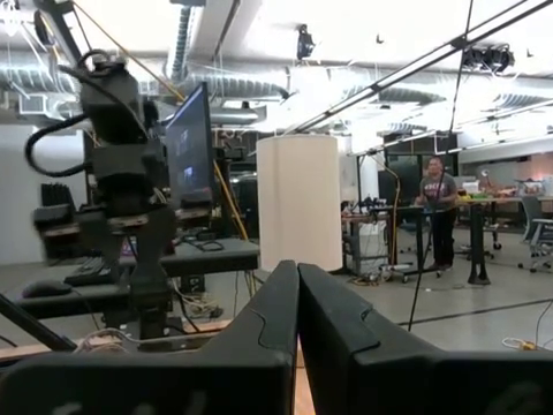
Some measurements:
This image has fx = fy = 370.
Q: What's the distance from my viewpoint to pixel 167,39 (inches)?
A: ~147.1 inches
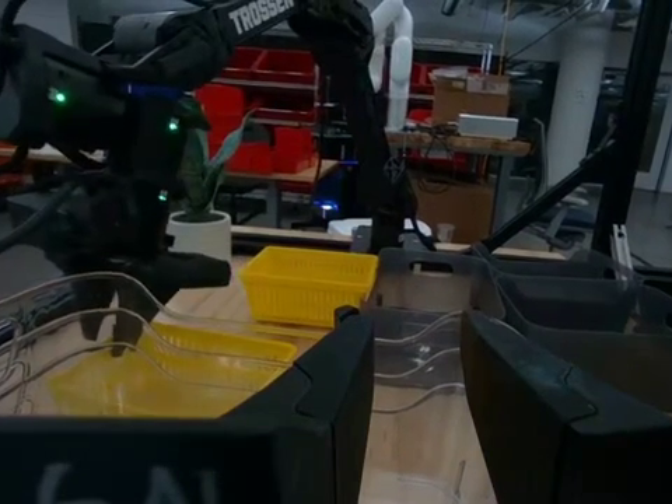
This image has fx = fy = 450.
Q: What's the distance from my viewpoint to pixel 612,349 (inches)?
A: ~15.7 inches
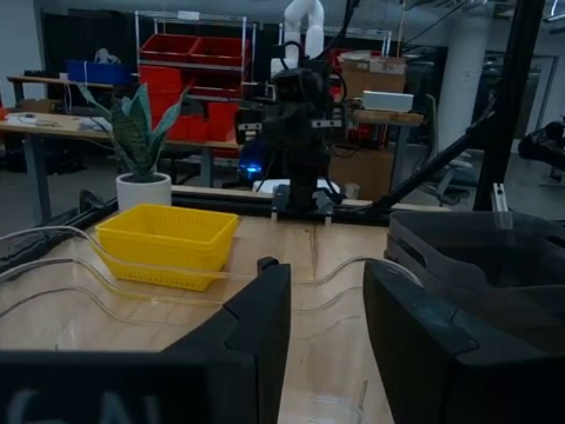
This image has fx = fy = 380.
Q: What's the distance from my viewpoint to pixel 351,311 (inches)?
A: ~18.8 inches
